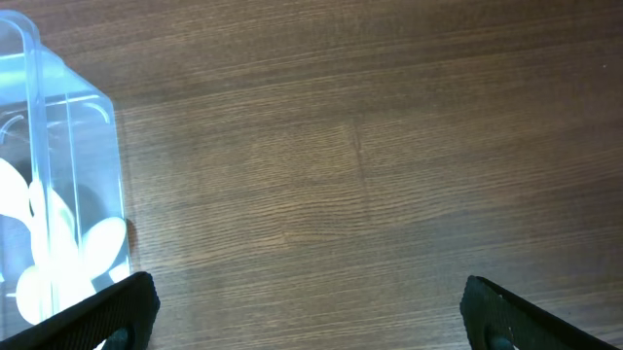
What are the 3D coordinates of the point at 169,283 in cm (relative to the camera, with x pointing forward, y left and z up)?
(26.1, 11.5, -9.1)

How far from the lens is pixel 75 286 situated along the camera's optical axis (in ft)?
0.793

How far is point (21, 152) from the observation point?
277 millimetres

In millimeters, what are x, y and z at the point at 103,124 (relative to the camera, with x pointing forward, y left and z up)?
(282, 184, 44)

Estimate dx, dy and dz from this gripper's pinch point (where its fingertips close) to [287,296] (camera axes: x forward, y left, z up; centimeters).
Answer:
(16.5, 1.7, -6.6)

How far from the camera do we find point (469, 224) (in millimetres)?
271

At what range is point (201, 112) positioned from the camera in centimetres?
28.7

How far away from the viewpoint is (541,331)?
2.50 inches

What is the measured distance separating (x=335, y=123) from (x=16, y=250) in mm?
292

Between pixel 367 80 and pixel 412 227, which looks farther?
pixel 367 80

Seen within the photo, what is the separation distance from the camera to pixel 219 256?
0.265m

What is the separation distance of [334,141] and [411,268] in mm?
127

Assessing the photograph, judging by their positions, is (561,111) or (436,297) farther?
(561,111)

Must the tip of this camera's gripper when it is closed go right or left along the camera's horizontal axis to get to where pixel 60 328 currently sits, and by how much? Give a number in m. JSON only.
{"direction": "left", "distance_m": 0.048}

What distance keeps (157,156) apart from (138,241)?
0.075m

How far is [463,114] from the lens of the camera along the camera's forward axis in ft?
0.948

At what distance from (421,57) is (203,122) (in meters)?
0.213

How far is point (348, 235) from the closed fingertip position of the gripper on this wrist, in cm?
17.8

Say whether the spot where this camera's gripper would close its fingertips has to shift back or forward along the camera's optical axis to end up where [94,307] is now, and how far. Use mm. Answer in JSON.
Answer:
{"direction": "back", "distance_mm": 25}

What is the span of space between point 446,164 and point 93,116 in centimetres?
31.9

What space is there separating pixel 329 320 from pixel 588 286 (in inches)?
8.64

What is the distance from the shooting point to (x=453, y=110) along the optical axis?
289mm

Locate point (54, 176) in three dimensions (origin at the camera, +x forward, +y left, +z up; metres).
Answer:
(0.275, 0.224, -0.002)

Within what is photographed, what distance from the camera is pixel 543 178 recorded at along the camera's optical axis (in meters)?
0.279

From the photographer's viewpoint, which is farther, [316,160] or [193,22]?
[193,22]
